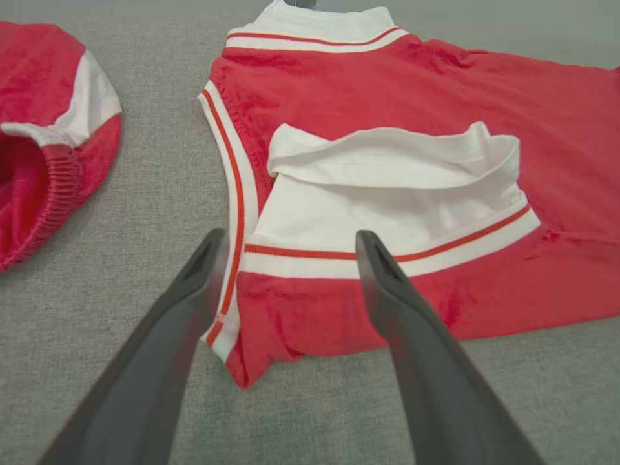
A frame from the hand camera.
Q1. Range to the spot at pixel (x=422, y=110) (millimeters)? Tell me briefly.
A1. 236mm from the camera.

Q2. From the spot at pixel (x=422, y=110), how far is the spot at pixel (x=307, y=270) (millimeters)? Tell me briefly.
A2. I'd say 166mm.

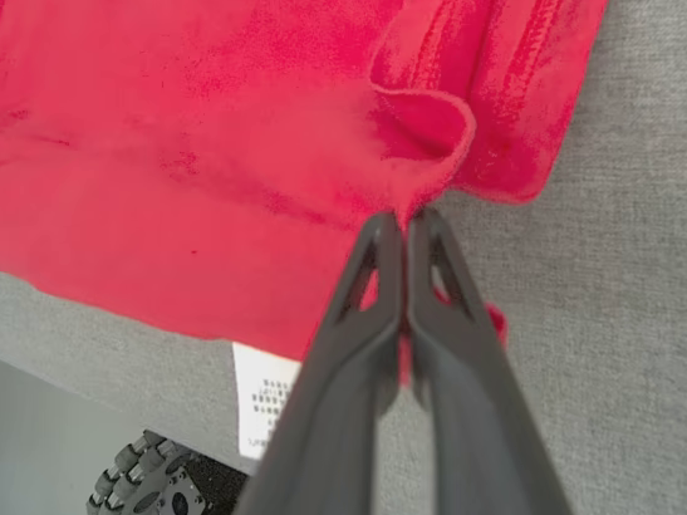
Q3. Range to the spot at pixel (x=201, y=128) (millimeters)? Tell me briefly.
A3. 248mm from the camera.

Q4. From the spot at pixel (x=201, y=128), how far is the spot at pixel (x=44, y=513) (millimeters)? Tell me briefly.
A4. I'd say 1205mm.

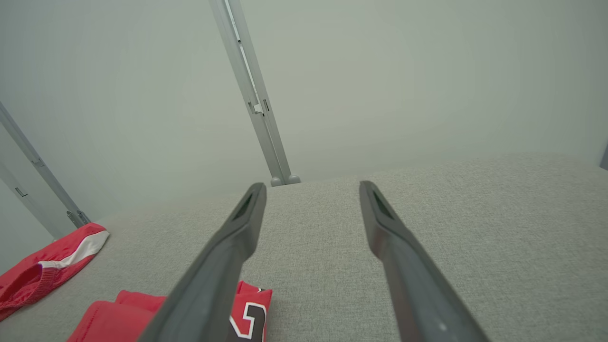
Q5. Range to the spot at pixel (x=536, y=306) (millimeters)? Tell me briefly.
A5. 187mm from the camera.

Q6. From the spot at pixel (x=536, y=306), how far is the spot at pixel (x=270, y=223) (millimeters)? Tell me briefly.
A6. I'd say 311mm.

